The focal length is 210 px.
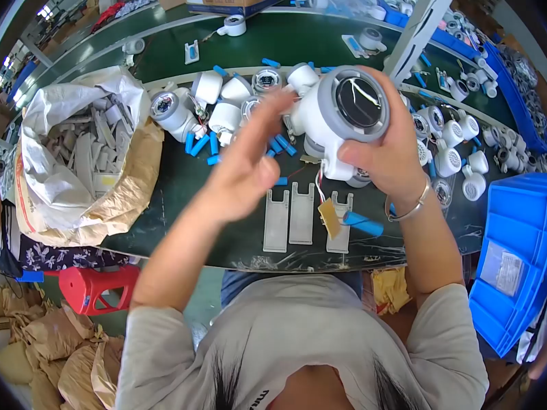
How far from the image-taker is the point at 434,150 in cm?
36.5

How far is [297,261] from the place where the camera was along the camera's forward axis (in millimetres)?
355

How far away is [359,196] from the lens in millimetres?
360

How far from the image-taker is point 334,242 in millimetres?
356

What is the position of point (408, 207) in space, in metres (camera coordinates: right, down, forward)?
(0.135, 0.003, 0.180)

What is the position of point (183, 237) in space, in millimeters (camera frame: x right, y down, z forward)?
(-97, 36, 211)

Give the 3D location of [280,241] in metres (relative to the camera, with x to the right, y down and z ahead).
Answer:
(0.011, 0.063, 0.357)

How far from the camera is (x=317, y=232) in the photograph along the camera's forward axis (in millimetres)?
362

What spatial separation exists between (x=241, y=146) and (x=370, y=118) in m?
0.105

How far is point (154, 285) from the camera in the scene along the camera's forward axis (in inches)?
8.70

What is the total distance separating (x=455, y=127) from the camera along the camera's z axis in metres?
0.342

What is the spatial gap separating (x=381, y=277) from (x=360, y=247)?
717 mm

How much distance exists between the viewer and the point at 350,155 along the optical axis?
12.9cm

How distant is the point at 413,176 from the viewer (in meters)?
0.153

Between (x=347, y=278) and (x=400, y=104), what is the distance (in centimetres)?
45.0
